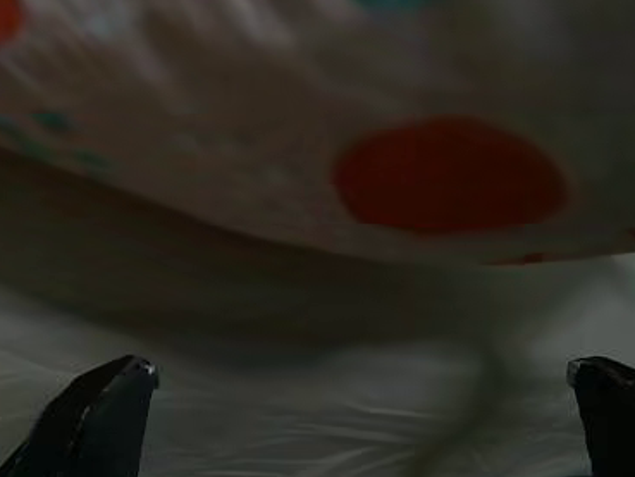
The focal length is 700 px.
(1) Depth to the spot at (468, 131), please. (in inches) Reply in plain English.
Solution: The estimated depth of the spot at (468, 131) from the camera is 5.8 inches.
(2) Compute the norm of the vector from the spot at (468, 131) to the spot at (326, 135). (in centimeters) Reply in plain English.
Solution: distance from the spot at (468, 131) to the spot at (326, 135) is roughly 3.1 centimeters
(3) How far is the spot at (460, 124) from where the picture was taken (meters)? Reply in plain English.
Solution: In camera coordinates, the spot at (460, 124) has a depth of 0.147 meters.
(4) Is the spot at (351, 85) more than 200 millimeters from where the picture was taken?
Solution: no
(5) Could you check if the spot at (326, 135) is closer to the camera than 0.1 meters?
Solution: no
